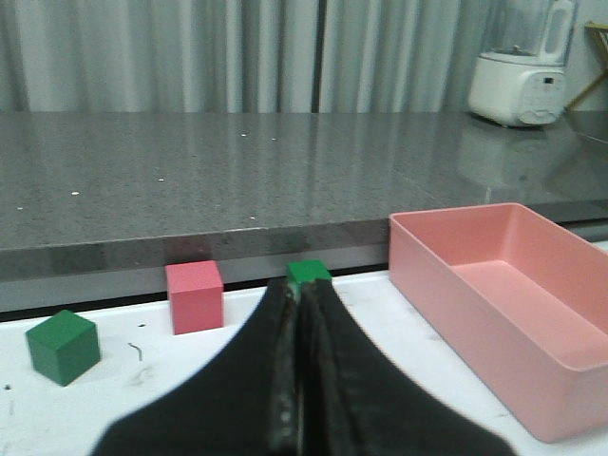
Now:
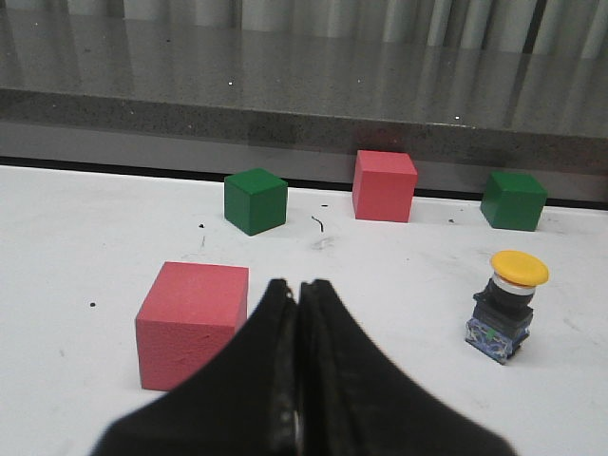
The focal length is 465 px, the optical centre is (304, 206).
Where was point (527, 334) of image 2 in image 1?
hidden
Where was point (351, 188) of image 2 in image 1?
[166, 297]
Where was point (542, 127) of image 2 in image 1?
[322, 216]
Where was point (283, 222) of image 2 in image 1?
[99, 360]
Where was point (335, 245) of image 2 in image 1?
[155, 374]
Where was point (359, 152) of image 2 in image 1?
[167, 268]
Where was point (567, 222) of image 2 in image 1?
[353, 291]
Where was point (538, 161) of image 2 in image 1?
[323, 244]
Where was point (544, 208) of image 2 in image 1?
[336, 280]
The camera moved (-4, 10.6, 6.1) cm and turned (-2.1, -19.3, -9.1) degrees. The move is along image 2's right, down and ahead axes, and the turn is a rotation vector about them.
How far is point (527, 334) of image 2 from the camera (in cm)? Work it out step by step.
In image 1: hidden, so can't triangulate
Estimated depth: about 34.9 cm
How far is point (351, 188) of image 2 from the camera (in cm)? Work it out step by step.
In image 1: (166, 297)
Lens distortion: small
Without the rotation = (166, 297) rotated by (2.1, 19.3, 9.1) degrees = (316, 266)
Disparity in y = 266 - 188 = 78 px
Pixels from centre = 266 - 206 = 60 px
Depth = (focal length * move down - pixels from centre * move ahead) / disparity = (465 * 10.6 - 60 * 6.1) / 78 = (4929 - 366) / 78 = 4563 / 78 = 58.5 cm
